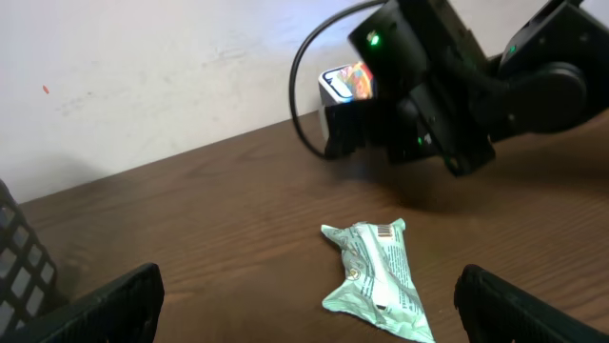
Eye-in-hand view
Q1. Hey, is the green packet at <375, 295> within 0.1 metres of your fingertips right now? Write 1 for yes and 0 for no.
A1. 0

